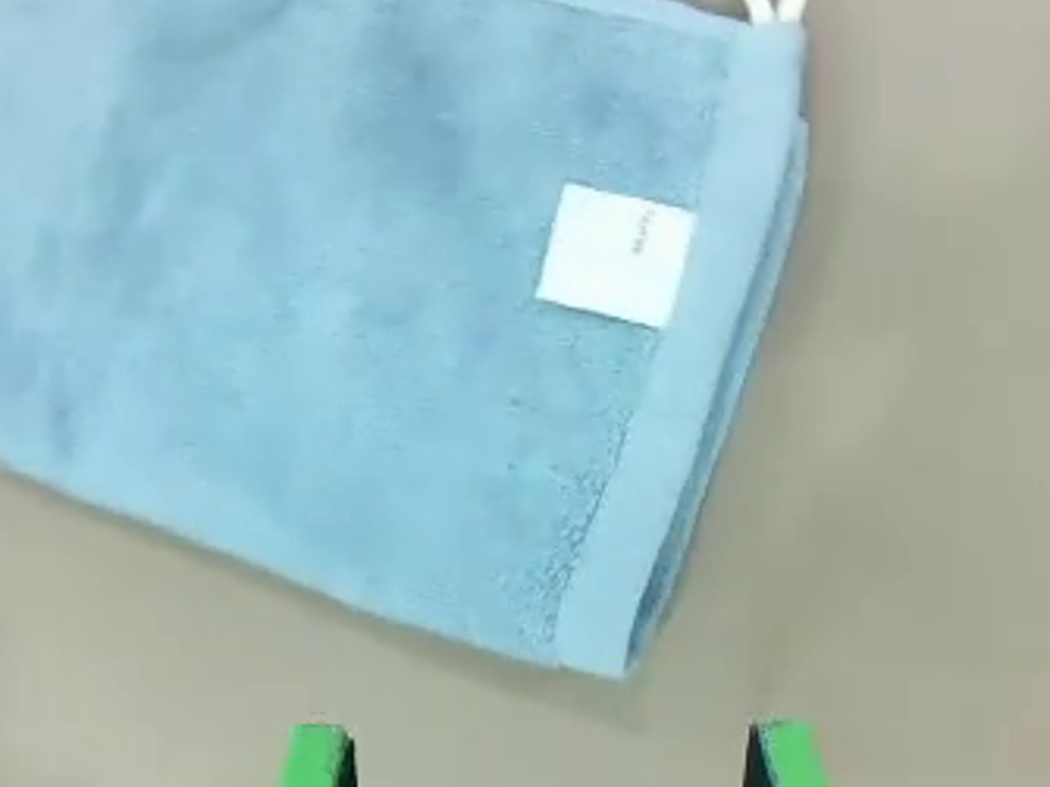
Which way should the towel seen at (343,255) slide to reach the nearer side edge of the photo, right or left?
left
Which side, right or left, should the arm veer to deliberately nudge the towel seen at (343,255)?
left
